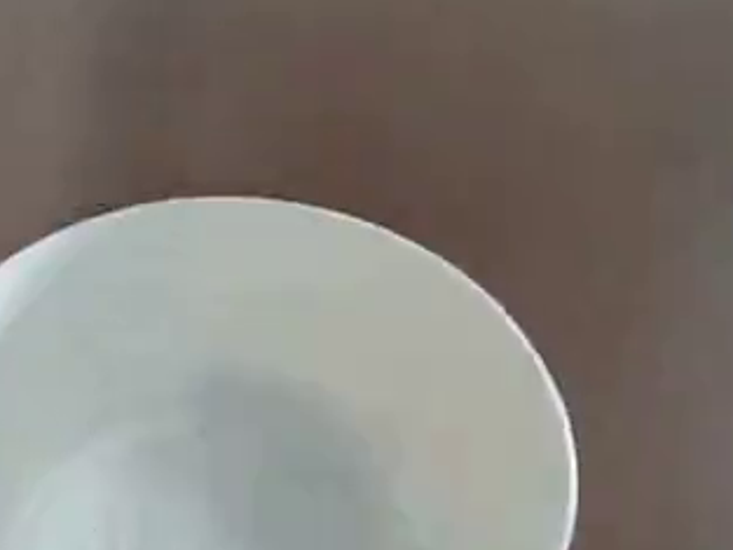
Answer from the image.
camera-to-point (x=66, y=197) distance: 257 millimetres
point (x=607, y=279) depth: 266 millimetres
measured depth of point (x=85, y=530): 163 millimetres
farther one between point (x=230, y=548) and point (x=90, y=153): point (x=90, y=153)
